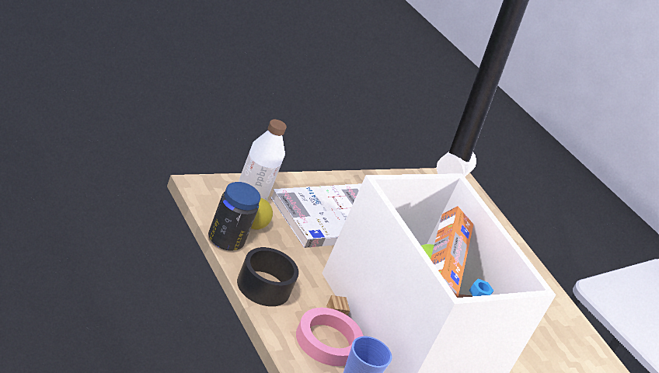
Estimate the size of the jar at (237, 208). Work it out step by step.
Real size ≈ 11.9 cm
Edges: (222, 249), (247, 183)
Size in the image = √((247 − 222)² + (249 − 183)²) = 71 px
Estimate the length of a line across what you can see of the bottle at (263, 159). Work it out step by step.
Real size ≈ 12.8 cm
Edges: (253, 186), (279, 121)
Size in the image = √((279 − 253)² + (186 − 121)²) = 70 px
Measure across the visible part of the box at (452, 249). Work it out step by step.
Real size ≈ 5.6 cm
Edges: (434, 246), (466, 253)
Size in the image = √((466 − 434)² + (253 − 246)²) = 33 px
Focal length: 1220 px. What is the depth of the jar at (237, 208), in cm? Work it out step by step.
Distance = focal length × real size ÷ size in the image = 1220 × 11.9 ÷ 71 = 204.5 cm
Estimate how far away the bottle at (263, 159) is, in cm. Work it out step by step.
Distance = focal length × real size ÷ size in the image = 1220 × 12.8 ÷ 70 = 223.1 cm
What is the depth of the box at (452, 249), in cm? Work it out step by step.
Distance = focal length × real size ÷ size in the image = 1220 × 5.6 ÷ 33 = 207.0 cm
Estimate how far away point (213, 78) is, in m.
4.315
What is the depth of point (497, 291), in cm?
201.0
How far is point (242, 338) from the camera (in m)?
3.307
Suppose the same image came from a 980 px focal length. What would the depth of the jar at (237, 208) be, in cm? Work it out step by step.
Distance = focal length × real size ÷ size in the image = 980 × 11.9 ÷ 71 = 164.3 cm
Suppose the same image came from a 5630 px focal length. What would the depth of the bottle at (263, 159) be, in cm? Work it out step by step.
Distance = focal length × real size ÷ size in the image = 5630 × 12.8 ÷ 70 = 1029.5 cm
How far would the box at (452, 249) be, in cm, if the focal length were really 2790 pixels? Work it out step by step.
Distance = focal length × real size ÷ size in the image = 2790 × 5.6 ÷ 33 = 473.5 cm
